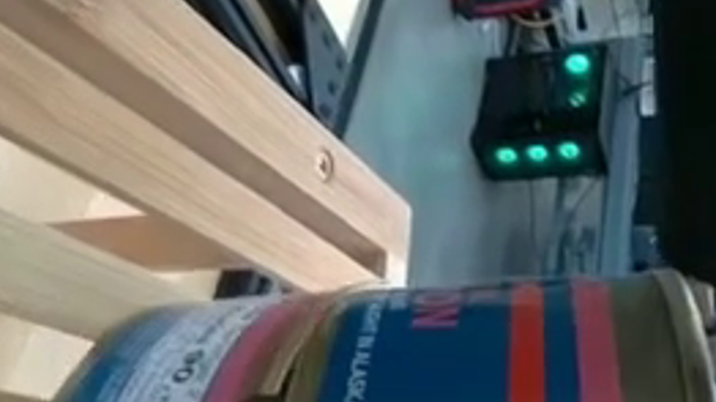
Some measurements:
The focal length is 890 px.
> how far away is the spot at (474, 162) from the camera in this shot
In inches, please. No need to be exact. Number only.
136
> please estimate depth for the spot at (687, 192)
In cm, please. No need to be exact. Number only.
8
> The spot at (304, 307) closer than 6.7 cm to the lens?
no
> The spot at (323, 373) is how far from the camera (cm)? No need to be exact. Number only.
10
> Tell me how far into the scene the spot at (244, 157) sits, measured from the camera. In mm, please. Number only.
203
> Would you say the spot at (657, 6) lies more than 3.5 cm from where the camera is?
yes
